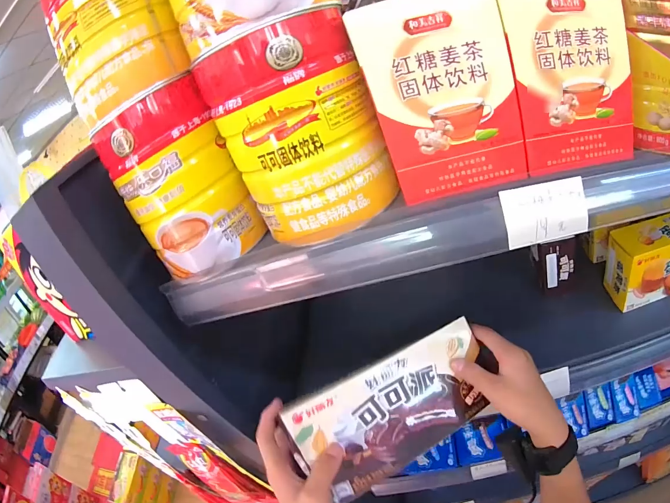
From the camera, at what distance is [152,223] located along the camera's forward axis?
295mm

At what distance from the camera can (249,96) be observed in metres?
0.225

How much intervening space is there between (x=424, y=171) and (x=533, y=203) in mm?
86

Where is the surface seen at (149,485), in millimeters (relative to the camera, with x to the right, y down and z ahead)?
(-1099, 1245, 1497)

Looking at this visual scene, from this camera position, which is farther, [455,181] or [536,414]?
[536,414]

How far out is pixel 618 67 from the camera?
7.04 inches

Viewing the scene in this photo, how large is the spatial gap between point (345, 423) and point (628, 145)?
356 millimetres

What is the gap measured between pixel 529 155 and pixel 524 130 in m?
0.022

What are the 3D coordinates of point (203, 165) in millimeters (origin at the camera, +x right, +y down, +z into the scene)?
(-113, -73, 286)

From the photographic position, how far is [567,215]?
23.3 centimetres

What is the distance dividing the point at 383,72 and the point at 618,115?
18.6 centimetres

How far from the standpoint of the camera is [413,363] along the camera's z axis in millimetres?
348

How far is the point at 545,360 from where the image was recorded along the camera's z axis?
60.6 centimetres

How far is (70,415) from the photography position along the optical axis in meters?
2.172

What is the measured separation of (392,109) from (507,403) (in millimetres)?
293

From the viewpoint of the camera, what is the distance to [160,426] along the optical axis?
0.428 m

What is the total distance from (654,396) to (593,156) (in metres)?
0.560

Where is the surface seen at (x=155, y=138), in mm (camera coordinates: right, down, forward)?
(-150, -93, 261)

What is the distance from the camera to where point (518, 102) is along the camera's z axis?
218 mm
